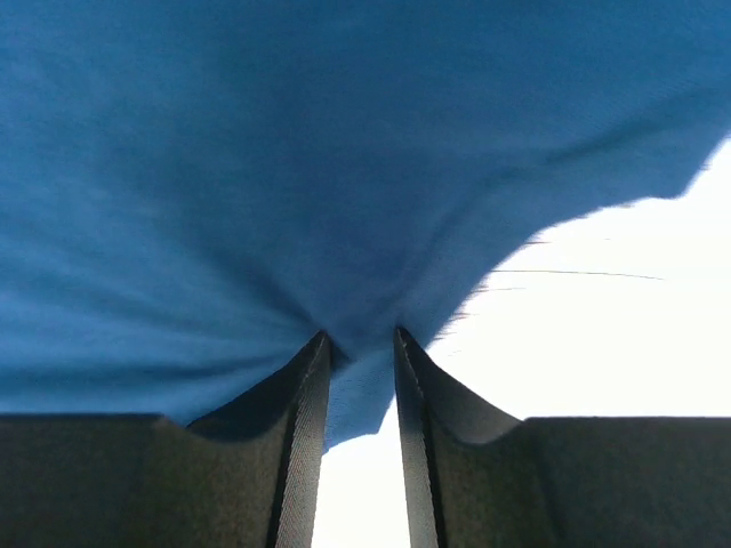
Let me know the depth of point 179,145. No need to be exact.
Around 10 centimeters.

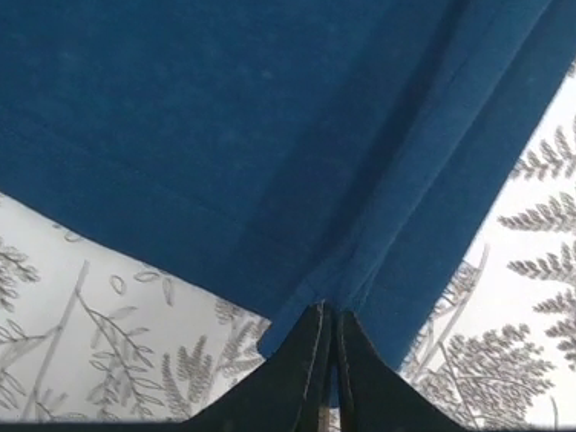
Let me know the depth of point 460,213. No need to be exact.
Around 20 centimeters.

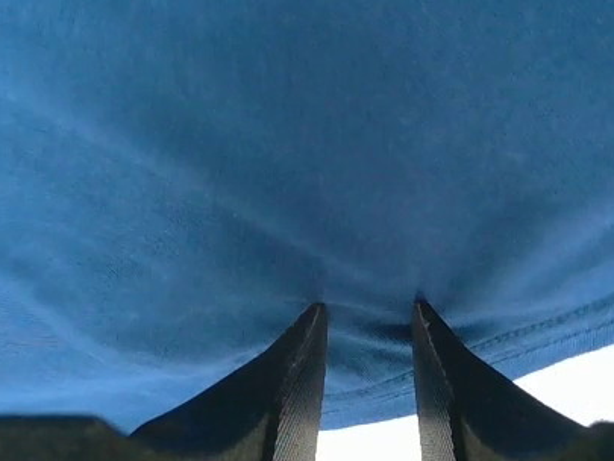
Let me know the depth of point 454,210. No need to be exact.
Around 11 centimeters.

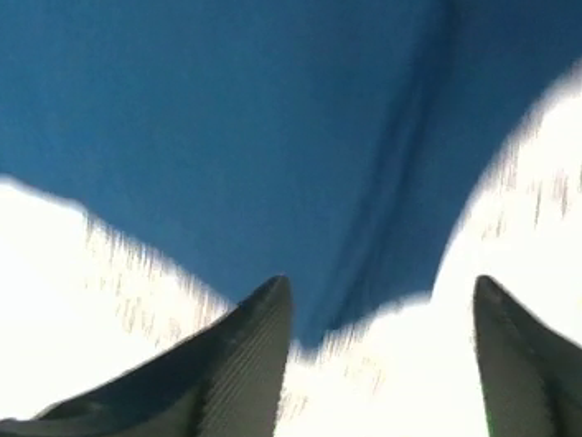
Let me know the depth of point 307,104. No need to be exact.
Around 20 centimeters.

